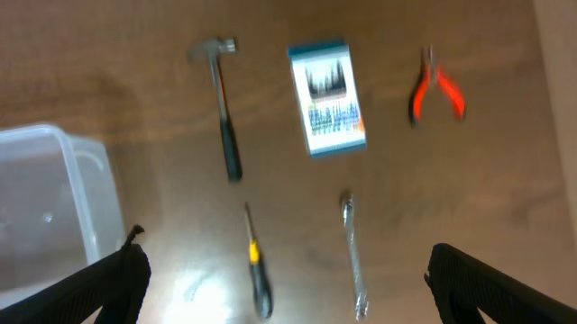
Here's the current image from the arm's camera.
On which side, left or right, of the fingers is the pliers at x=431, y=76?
Right
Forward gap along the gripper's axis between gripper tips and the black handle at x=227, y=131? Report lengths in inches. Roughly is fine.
11 inches
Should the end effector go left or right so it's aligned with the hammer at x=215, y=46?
Left
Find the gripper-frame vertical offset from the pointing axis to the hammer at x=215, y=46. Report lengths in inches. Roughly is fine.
2 inches up
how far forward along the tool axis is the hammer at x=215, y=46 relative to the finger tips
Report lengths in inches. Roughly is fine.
13 inches
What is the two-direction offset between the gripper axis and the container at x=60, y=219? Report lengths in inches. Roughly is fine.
11 inches to the left, 6 inches down
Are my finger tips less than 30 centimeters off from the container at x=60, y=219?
No
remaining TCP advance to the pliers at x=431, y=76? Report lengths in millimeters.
353 millimeters
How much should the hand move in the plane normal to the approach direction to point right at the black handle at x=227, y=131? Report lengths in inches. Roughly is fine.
3 inches to the left, 2 inches down
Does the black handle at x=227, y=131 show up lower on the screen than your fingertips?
No
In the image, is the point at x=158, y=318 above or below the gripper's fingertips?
Below
